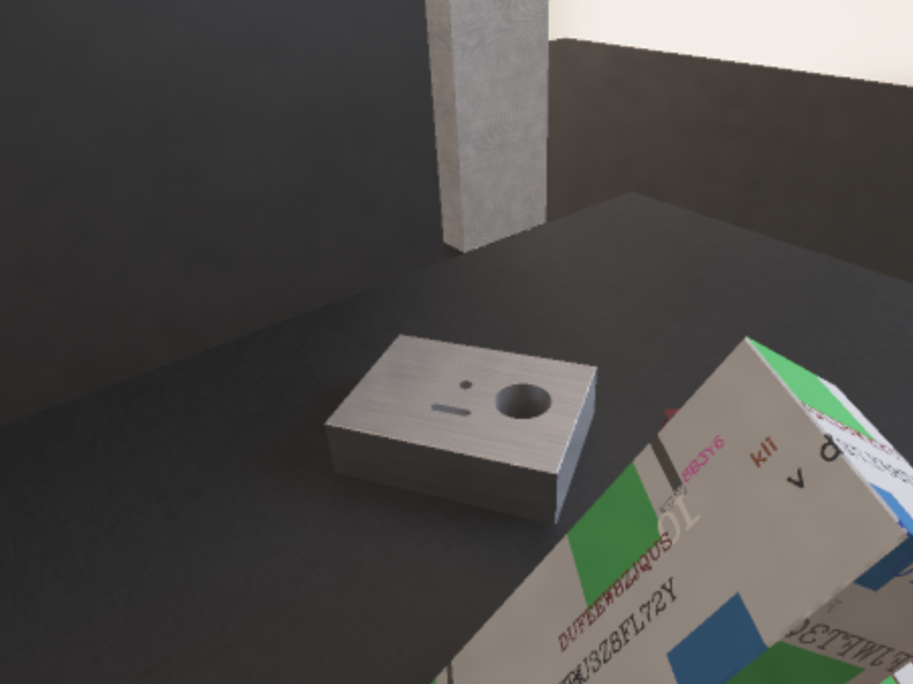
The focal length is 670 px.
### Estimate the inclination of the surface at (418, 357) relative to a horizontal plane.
~0°

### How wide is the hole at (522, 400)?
~27 mm

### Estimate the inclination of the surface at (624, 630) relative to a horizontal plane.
~56°

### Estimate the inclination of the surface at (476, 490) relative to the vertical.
~0°

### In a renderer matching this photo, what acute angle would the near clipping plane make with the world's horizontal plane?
~57°

